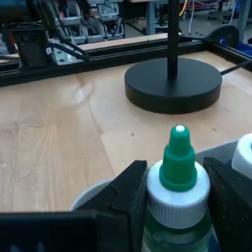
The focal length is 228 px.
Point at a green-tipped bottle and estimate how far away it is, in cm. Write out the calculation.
Location: (178, 183)
Opposite edges: (147, 188), (209, 188)
Size in pixels = 209 − 147 = 62 px
Actual size ≈ 2.4 cm
Distance from the camera = focal length × actual size / size in pixels = 228 × 2.4 / 62 = 8.8 cm
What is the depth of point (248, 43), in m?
2.635
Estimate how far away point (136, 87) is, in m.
0.320
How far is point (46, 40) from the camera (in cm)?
39.4
